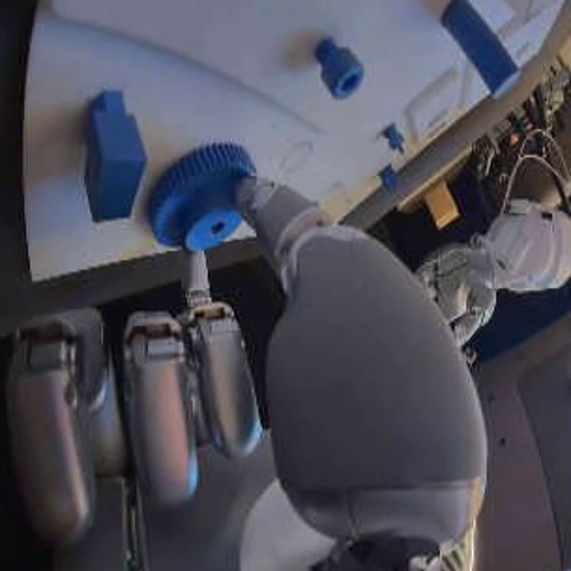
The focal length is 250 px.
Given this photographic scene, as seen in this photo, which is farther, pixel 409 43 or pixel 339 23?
pixel 409 43

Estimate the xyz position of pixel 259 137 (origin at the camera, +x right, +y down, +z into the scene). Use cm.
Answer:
(-1.3, -6.0, 12.0)

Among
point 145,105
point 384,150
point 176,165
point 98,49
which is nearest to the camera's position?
point 98,49

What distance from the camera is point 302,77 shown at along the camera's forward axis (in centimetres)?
9.3

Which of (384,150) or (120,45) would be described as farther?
(384,150)

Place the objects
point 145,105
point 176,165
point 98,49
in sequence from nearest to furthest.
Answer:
point 98,49 → point 145,105 → point 176,165

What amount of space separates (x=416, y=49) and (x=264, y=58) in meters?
0.098

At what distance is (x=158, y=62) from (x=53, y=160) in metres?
0.044

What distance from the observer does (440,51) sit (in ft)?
0.398

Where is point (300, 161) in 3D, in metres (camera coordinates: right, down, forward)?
(0.011, -0.069, 0.169)

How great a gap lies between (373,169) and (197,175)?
0.238m

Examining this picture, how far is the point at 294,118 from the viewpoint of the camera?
12.0 cm

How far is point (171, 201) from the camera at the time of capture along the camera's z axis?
4.15 inches

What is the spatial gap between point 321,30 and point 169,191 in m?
0.081

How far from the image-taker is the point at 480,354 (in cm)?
249.8

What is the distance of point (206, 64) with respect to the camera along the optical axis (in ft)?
0.217

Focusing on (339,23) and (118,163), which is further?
(339,23)

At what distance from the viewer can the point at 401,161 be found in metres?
0.315

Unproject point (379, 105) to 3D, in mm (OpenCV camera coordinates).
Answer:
(66, -98, 152)

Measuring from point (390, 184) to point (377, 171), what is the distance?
0.026m

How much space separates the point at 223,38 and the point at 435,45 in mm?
134

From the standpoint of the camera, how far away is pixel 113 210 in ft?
0.200

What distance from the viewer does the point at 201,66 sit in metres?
0.067
